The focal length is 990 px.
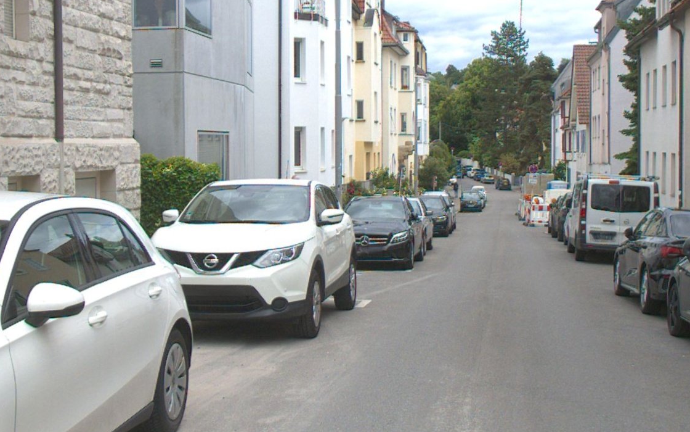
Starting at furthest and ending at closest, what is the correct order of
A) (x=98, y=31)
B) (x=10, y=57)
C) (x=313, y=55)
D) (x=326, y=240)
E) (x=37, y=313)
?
(x=313, y=55), (x=98, y=31), (x=10, y=57), (x=326, y=240), (x=37, y=313)

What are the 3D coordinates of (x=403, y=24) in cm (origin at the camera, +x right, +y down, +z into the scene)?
(436, -1357, 7415)

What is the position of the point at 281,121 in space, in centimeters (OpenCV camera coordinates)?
(-231, -329, 3604)

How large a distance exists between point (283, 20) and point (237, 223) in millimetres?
26421

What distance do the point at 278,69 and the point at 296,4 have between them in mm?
2664

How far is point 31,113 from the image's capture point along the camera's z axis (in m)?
12.1

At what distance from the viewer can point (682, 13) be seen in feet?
102

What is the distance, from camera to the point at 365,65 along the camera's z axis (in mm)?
56025

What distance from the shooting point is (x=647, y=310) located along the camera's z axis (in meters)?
13.9

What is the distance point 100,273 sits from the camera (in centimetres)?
504

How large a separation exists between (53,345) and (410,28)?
71.5 meters

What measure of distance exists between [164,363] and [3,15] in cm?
722

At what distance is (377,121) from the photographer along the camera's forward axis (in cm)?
5919

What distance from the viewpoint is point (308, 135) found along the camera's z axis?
122 ft

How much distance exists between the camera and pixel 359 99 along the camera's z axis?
5627 cm

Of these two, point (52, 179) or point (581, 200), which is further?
point (581, 200)

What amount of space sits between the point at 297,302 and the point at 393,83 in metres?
63.6

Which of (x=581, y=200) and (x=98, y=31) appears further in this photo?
(x=581, y=200)

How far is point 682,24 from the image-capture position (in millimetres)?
31805

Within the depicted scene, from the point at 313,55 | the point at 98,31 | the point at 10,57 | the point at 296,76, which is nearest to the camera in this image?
the point at 10,57

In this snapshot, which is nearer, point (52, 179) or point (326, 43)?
point (52, 179)

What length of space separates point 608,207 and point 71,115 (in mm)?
14519

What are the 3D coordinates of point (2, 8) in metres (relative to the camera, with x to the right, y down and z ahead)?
(-4.01, -2.32, 11.42)
